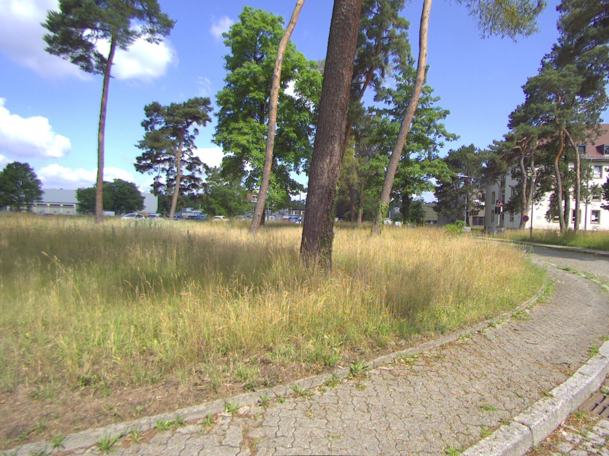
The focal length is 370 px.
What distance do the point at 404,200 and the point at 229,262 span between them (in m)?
26.0

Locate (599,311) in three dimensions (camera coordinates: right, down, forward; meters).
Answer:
(4.92, 1.34, 6.00)

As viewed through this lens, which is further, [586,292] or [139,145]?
[139,145]

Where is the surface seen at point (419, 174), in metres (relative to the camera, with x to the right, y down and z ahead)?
(8.28, -3.70, 26.56)

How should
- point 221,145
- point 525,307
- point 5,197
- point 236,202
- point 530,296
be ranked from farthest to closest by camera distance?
point 5,197
point 236,202
point 221,145
point 530,296
point 525,307

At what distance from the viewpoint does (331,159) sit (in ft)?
21.6

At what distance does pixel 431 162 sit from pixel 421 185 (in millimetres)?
2077

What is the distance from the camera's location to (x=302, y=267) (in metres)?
6.47

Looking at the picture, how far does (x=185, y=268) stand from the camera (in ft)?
20.3

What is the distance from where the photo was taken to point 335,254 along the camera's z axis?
780 centimetres

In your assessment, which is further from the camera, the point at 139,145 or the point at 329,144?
the point at 139,145

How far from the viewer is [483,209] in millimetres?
75539

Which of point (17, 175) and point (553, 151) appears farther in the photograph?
point (17, 175)

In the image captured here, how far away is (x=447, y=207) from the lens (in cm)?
7334

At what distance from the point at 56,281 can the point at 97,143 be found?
89.7 feet

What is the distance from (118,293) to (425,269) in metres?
4.68

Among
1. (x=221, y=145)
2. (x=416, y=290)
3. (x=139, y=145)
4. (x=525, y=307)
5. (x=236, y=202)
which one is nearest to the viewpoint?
(x=416, y=290)

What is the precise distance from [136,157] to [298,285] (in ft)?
128

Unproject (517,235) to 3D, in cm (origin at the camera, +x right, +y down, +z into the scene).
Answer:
(1952, 62, 3337)

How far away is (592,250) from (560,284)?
613 inches

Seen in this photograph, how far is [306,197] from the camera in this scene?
21.9 ft

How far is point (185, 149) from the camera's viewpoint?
138 ft

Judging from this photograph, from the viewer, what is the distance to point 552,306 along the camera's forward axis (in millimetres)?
6397
